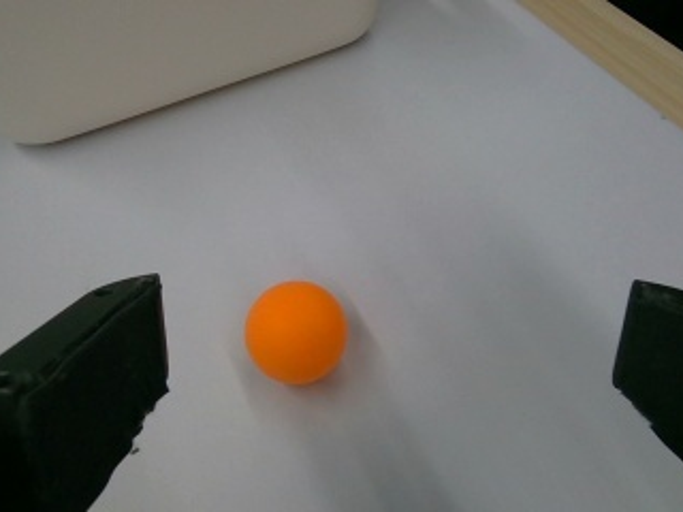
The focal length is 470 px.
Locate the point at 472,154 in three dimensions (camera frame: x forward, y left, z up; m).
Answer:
(0.258, -0.073, 0.057)

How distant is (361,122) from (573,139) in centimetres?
12.1

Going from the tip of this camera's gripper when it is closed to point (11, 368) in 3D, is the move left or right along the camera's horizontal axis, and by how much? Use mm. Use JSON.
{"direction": "left", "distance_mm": 45}

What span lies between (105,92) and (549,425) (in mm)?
264

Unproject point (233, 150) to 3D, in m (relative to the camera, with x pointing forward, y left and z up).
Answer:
(0.260, 0.060, 0.059)

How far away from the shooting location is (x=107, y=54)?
0.228 meters

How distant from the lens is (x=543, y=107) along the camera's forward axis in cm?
27.8

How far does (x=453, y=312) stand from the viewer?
20.8 cm

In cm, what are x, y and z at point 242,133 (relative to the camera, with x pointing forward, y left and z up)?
(26.7, 5.7, 7.1)

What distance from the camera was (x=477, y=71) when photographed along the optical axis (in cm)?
29.5

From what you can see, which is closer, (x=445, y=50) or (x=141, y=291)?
(x=141, y=291)

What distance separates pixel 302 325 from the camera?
0.544 feet

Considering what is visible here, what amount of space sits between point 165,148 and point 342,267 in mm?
127

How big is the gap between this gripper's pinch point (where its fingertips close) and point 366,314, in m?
0.097

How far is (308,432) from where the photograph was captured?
0.181 metres

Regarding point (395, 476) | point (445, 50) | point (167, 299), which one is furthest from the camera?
point (445, 50)

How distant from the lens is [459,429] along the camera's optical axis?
181mm

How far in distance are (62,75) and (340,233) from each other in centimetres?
15.7

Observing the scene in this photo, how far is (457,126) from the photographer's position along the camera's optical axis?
0.270 m

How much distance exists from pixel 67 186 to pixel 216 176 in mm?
79

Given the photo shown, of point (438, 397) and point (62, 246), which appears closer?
point (438, 397)

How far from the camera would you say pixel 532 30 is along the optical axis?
0.317 m

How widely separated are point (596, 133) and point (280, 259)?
0.641ft

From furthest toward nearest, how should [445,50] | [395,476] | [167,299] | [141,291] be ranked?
[445,50] → [167,299] → [395,476] → [141,291]

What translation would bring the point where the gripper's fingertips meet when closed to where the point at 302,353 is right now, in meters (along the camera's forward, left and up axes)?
(0.054, 0.023, -0.028)

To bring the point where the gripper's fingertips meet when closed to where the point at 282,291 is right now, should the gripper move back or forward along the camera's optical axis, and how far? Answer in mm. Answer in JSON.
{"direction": "forward", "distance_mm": 63}
